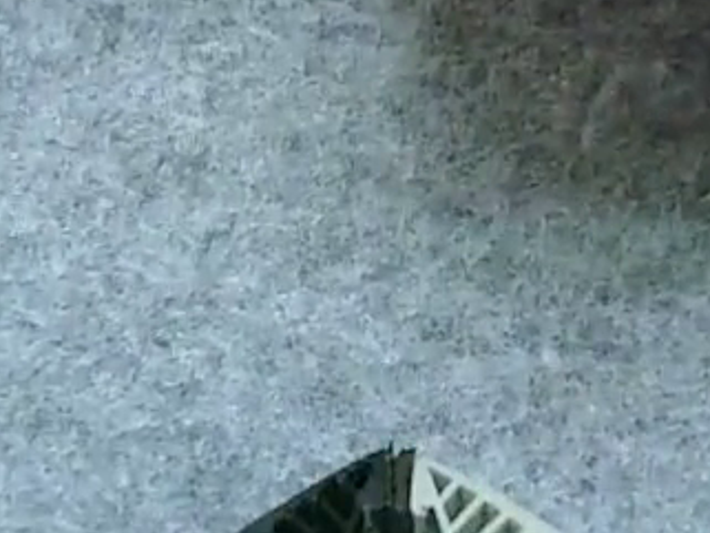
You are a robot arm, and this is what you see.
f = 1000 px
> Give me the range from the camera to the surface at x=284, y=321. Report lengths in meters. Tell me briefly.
Measured from the camera, the surface at x=284, y=321 is 0.140 m away.
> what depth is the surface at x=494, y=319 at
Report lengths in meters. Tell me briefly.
Relative to the camera, the surface at x=494, y=319 sits at a depth of 0.137 m.
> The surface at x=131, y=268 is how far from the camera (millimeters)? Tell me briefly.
The camera sees the surface at x=131, y=268 at a depth of 144 mm.
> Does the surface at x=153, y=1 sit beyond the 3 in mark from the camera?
yep
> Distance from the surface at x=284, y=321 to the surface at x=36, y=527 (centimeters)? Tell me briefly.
As the crow flies, the surface at x=36, y=527 to the surface at x=284, y=321 is 4.3 cm.
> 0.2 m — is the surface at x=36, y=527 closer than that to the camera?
yep
